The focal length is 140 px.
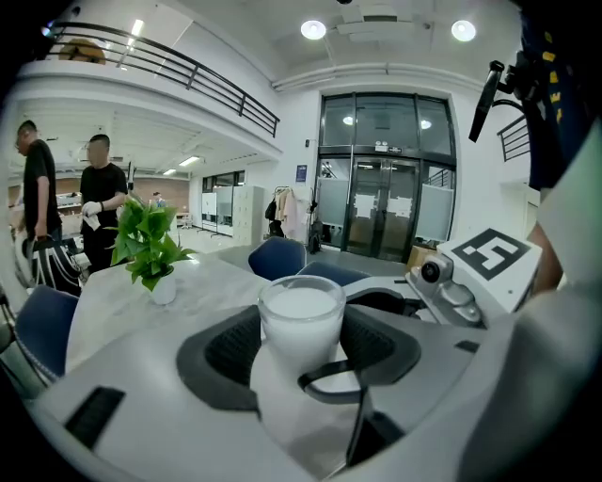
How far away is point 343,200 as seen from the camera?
3446mm

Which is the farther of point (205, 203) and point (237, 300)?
point (205, 203)

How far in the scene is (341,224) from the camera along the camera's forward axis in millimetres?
3566

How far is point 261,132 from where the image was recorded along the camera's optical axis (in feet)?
9.327

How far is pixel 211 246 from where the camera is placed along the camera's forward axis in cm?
390.3

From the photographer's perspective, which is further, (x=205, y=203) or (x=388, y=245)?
(x=205, y=203)

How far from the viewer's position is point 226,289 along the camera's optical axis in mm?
457

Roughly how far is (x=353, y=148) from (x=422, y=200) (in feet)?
6.871

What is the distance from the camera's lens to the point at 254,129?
2636 mm

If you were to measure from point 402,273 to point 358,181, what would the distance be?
7.706 feet

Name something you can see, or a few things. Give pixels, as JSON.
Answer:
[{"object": "cup", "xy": [302, 316]}]

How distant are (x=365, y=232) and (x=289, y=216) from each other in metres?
1.945

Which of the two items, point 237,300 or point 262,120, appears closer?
point 237,300

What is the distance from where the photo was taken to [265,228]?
425.0 centimetres

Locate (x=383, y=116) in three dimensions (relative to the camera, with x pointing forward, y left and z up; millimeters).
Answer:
(2685, -2135, 3096)

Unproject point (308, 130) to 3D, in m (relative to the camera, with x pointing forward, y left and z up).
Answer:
(3.265, -0.203, 2.823)

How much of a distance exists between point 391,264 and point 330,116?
14.042 ft

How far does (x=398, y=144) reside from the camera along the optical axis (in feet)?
8.760
